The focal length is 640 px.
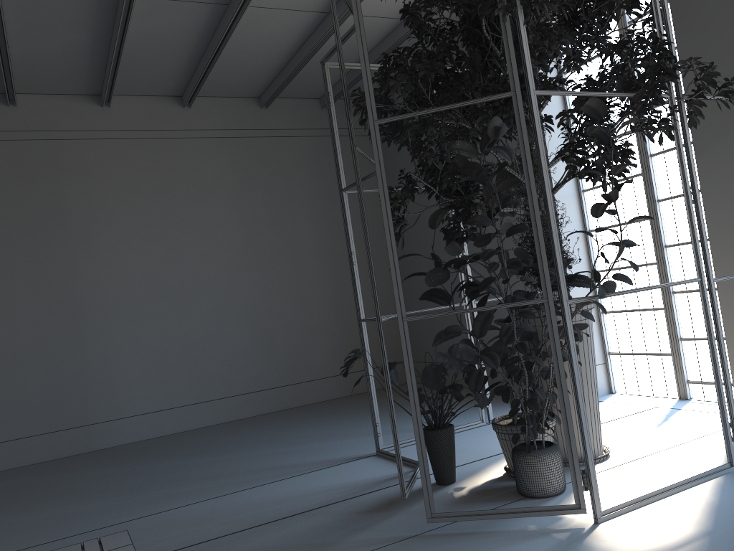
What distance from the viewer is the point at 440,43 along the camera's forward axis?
13.6ft

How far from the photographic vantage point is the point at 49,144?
766cm

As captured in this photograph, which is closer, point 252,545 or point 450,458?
point 252,545

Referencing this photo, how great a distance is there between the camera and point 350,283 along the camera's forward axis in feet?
30.3

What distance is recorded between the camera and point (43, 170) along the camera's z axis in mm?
7597

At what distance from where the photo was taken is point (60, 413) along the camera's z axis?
742 cm

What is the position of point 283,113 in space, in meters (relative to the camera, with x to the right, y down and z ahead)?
(-1.19, -2.30, 9.04)

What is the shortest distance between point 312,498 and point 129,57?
5.25 metres

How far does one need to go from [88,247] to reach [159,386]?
75.0 inches

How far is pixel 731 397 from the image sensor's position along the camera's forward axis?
12.4 ft

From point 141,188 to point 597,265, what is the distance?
18.2ft

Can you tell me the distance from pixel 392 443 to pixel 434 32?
3313 millimetres

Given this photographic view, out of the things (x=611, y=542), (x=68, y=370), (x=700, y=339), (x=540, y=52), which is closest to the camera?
(x=611, y=542)

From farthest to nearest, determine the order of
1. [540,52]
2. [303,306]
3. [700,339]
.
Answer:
[303,306]
[700,339]
[540,52]

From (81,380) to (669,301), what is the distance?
6.47 meters

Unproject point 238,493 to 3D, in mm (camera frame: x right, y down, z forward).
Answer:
(-969, 1638, 4787)

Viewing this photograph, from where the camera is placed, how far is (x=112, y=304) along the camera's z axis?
7788mm

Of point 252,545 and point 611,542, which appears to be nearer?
point 611,542

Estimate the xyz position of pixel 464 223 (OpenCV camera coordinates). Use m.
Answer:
(0.62, -0.33, 4.08)

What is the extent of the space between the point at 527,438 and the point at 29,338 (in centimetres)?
601

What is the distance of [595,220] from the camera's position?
255 inches

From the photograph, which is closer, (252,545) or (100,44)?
(252,545)

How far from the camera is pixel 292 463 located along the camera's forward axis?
5.47 metres
